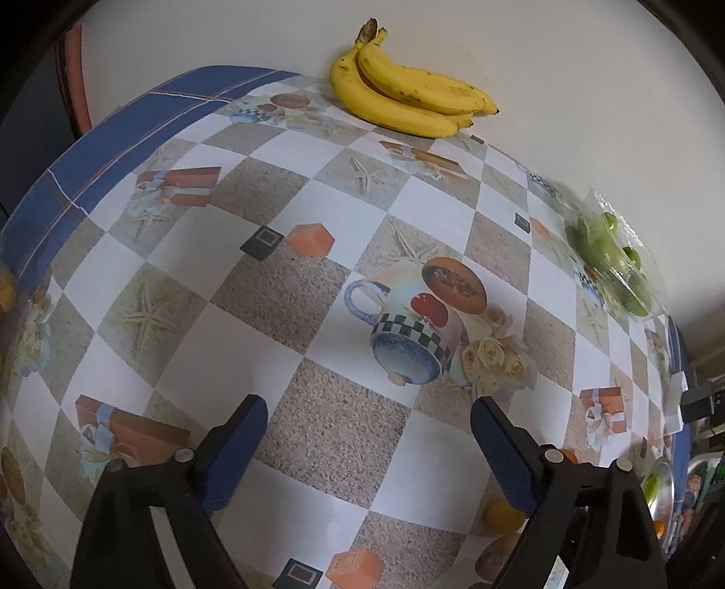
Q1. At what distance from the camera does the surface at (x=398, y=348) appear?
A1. The scene depth at the surface at (x=398, y=348) is 16.1 cm.

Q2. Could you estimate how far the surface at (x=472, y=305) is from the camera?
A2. The camera sees the surface at (x=472, y=305) at a depth of 18.6 cm.

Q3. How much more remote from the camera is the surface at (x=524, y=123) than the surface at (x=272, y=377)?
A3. The depth gap between the surface at (x=272, y=377) and the farther surface at (x=524, y=123) is 13.3 cm.

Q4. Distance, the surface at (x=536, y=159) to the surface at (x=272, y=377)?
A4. The distance of the surface at (x=536, y=159) from the surface at (x=272, y=377) is about 43.7 cm.

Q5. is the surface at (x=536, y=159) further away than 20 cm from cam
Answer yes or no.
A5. Yes

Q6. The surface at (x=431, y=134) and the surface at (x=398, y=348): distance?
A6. The distance from the surface at (x=431, y=134) to the surface at (x=398, y=348) is 25.6 cm.

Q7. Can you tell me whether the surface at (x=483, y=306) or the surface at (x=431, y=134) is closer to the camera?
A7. In the comparison between the surface at (x=483, y=306) and the surface at (x=431, y=134), the closer to the camera is the surface at (x=483, y=306).

